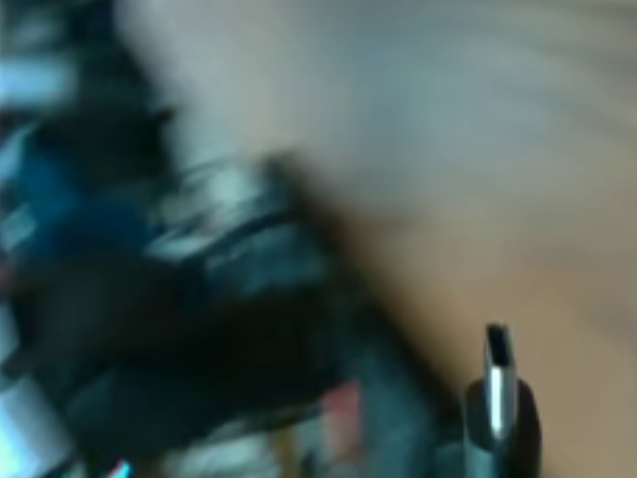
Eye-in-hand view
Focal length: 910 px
Between point x=342, y=250 and point x=635, y=457, how far is it? [millimetres] Leave out the unit.
238
What is the depth value of point x=635, y=457? [millimetres] Leave out the unit.
296
When you look at this photo, can you tell me which of the two, point x=124, y=300 or point x=342, y=250, is positioned farther away from the camera that took it?
point x=342, y=250
Estimate the distance from the camera to point x=339, y=60. [millimetres] Leave out the unit.
481
what depth is point x=294, y=141 at
[millimetres] Leave out the unit.
549
From where this photo was taken, how far away is point x=194, y=264? [millimetres] Leave out the unit.
468
